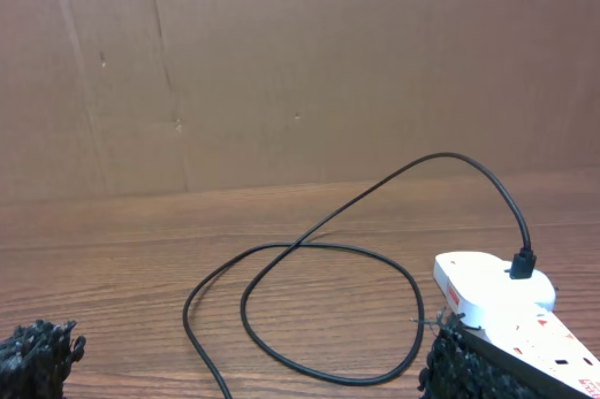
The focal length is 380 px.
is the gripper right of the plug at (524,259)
no

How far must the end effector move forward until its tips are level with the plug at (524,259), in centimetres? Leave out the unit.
16.5

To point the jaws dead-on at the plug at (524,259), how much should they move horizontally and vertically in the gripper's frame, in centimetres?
right by 20.2 and down by 8.0

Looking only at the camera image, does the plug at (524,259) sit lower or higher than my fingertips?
higher

